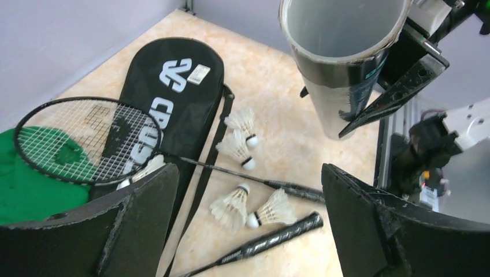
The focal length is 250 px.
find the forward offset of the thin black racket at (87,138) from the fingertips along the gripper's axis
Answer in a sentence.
Along the gripper's pointing direction, the thin black racket at (87,138) lies ahead of the fingertips by 21.2 centimetres.
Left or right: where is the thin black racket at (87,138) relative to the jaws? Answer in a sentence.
Relative to the end effector, the thin black racket at (87,138) falls on the left.
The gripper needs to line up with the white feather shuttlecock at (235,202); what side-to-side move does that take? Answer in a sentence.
The left-right offset of the white feather shuttlecock at (235,202) with respect to the end effector is 2.3 centimetres to the left.
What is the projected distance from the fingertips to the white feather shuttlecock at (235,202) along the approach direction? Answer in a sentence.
The white feather shuttlecock at (235,202) lies ahead of the gripper tips, along the gripper axis, by 10.6 centimetres.
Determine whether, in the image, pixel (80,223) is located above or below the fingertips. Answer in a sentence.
In the image, pixel (80,223) is below the fingertips.
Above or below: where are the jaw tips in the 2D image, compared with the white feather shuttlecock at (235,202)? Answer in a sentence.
In the 2D image, the jaw tips are above the white feather shuttlecock at (235,202).
